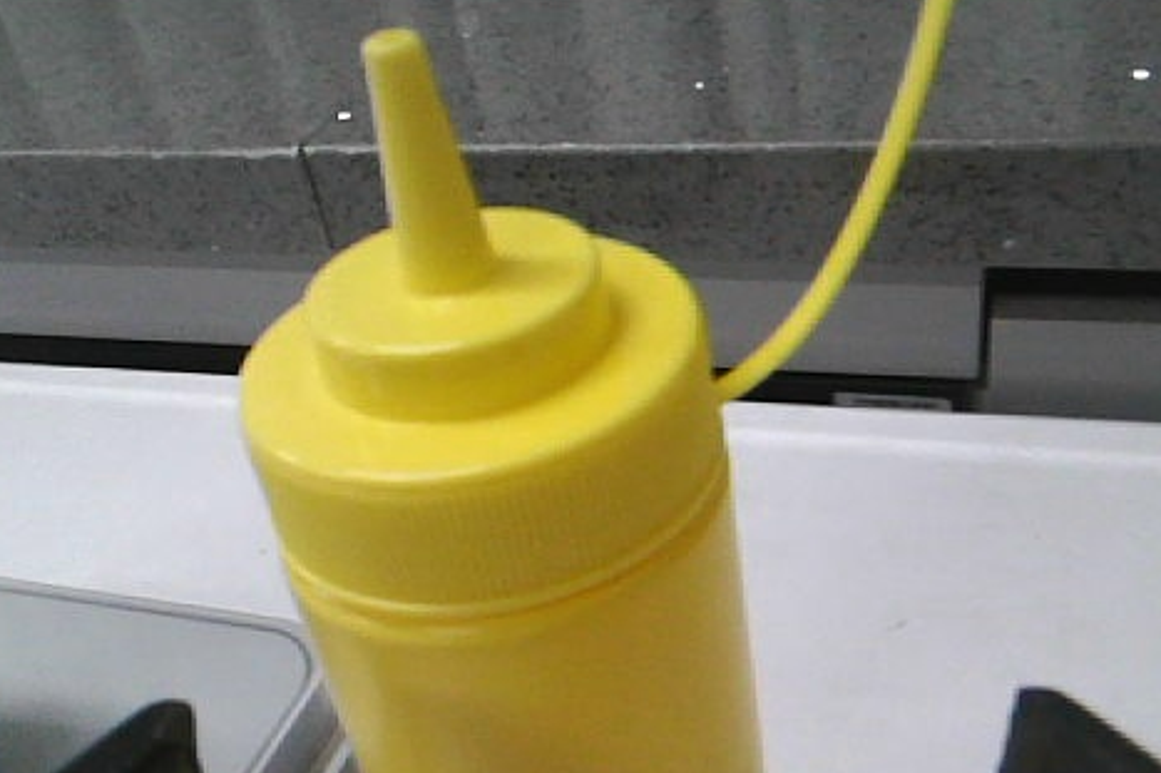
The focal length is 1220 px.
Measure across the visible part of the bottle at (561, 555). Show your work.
Physical size ≈ 5.7 cm
Opposite edges: (298, 596), (731, 530)
Size in pixels = √((731 - 298)² + (596 - 530)²) = 438 px
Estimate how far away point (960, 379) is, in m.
0.41
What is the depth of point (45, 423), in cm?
48.5
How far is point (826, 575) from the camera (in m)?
0.35
